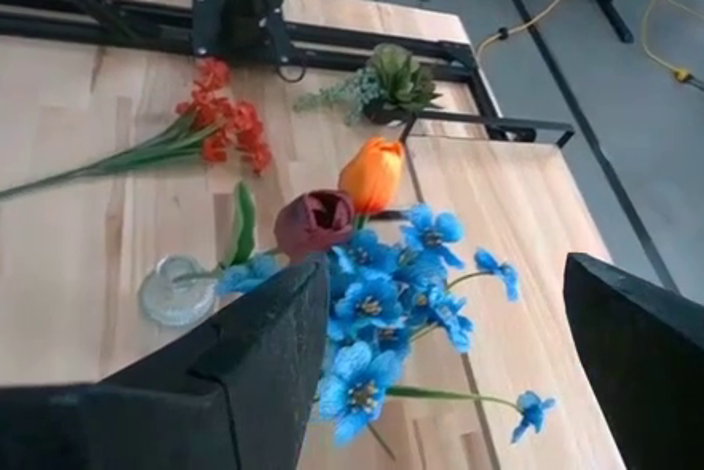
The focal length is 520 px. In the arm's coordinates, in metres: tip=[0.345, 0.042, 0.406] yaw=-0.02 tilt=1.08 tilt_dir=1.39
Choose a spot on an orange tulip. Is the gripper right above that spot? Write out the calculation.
Orange tulip: pixel (374, 173)
Where the gripper would land: (351, 406)
Error right in the image ~ 0.006 m
Error up in the image ~ 0.125 m
Image right, in the arm's axes = (cos(yaw), sin(yaw)) = (cos(-0.02), sin(-0.02)) = (1.000, -0.020)
Image up, in the arm's axes = (-sin(yaw), cos(yaw)) = (0.020, 1.000)
Move = error right * image right + error up * image up = 0.006 * (1.000, -0.020) + 0.125 * (0.020, 1.000) = (0.009, 0.125) m
New position = tip + move = (0.345, 0.042) + (0.009, 0.125) = (0.354, 0.167) m
Length of the move = sqrt(0.009**2 + 0.125**2) = 0.125 m
Lined up (within 0.02 m)? 0.125 >= 0.02, so no
